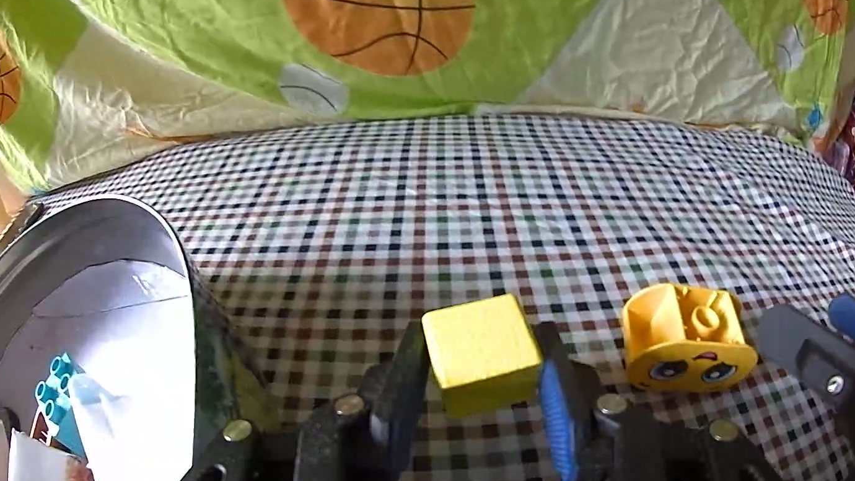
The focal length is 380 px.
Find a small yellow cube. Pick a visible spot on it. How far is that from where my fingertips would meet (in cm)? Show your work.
Where the fingertips would meet: pixel (479, 336), depth ≈ 13.1 cm
Small yellow cube: pixel (486, 360), depth ≈ 9.7 cm
Ahead = object depth - fingertip depth = 9.7 - 13.1 = -3.4 cm
Right of the fingertips ≈ 0.2 cm
Down from the fingertips ≈ -0.2 cm
Straight-line distance = sqrt(ahead^2 + right^2 + down^2) = sqrt((-3.4)^2 + 0.2^2 + (-0.2)^2) = 3.4 cm
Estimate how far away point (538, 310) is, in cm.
18.5
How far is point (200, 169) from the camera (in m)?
0.27
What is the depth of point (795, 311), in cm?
8.8
